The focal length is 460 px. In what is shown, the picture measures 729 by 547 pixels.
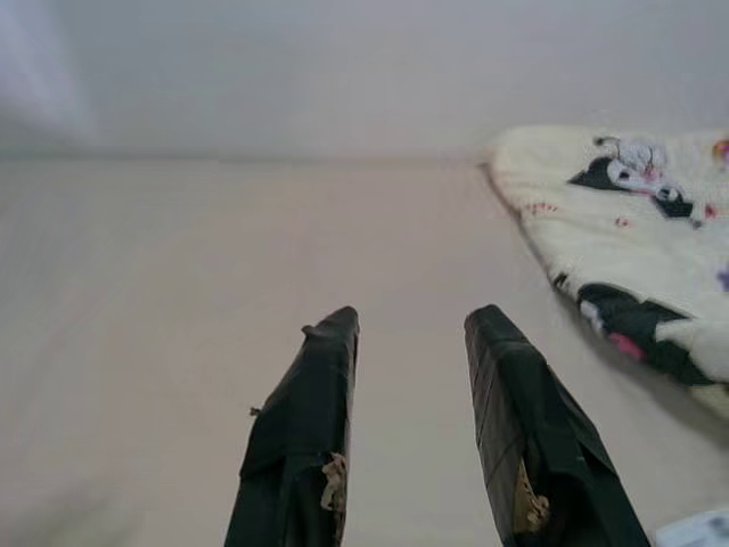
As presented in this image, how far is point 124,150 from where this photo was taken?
3.137ft

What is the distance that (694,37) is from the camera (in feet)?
2.662

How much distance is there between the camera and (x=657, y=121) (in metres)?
0.882

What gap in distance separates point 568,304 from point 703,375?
0.184m

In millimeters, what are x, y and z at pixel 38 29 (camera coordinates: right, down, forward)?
(-586, -429, 837)

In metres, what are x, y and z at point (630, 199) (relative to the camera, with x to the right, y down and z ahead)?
(0.418, -0.106, 0.726)

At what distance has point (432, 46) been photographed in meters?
0.822

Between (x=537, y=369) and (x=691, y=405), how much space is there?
53.7cm

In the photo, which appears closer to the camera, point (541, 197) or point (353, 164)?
point (541, 197)

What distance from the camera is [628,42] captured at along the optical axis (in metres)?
0.816

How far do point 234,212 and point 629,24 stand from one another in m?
0.758

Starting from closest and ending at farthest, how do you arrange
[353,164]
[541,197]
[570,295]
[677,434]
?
[677,434] → [570,295] → [541,197] → [353,164]

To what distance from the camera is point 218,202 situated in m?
0.821

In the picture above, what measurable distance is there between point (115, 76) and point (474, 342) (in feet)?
3.250

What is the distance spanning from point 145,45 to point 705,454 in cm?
101.2

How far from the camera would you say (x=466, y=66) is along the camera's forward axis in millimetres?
838

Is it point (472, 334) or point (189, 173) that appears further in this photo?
point (189, 173)

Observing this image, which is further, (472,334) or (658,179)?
(658,179)

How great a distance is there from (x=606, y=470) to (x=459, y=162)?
906 millimetres

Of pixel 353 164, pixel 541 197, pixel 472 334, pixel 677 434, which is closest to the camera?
pixel 472 334

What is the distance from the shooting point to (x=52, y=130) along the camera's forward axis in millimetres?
938

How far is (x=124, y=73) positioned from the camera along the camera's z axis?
0.868m

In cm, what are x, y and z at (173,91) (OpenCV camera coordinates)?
(-36.2, -33.4, 88.1)
